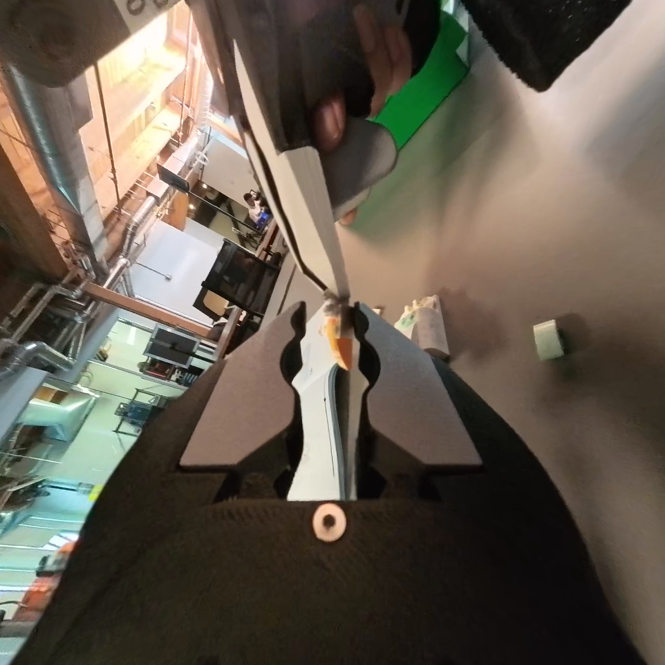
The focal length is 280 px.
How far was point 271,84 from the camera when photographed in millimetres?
95

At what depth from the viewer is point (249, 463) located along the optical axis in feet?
0.209

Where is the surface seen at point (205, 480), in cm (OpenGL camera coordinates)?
(-2.7, -3.2, -6.0)

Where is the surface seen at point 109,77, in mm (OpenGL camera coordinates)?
(-3176, 3636, -3983)

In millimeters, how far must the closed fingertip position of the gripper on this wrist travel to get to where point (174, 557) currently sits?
121

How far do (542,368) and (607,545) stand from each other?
60 mm

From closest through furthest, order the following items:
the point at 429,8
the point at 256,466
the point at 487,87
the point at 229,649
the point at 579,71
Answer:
the point at 229,649
the point at 256,466
the point at 429,8
the point at 579,71
the point at 487,87

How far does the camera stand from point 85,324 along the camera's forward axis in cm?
462.4

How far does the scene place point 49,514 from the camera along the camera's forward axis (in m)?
4.808

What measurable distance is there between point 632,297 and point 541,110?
0.502ft

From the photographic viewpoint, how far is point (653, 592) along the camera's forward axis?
0.074m

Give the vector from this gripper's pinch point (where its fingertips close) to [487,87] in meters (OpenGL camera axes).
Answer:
(0.138, 0.203, -0.097)

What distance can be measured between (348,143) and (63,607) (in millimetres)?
156

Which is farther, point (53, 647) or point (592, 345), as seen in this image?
point (592, 345)

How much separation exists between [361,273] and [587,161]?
20.6cm

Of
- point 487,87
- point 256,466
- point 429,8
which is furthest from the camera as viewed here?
point 487,87

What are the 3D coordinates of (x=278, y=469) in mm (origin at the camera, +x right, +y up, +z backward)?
(-14, -35, -71)

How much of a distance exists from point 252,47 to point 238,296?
217.8 centimetres

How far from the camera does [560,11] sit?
112mm

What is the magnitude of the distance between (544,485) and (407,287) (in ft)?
0.608

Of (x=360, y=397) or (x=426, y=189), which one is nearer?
(x=360, y=397)

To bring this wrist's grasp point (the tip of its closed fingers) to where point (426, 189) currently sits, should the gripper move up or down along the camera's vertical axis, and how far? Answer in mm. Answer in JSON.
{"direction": "up", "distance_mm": 123}

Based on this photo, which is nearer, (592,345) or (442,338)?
(592,345)

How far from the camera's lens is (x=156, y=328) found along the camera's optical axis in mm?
1957

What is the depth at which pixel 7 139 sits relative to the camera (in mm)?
2962

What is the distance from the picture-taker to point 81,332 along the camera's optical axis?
183.88 inches

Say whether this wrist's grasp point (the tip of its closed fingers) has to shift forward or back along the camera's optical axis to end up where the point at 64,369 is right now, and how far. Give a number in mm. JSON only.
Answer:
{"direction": "forward", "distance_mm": 4329}
